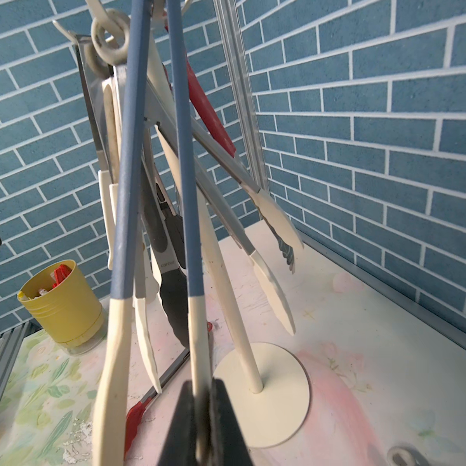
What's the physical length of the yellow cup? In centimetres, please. About 17.4 centimeters.
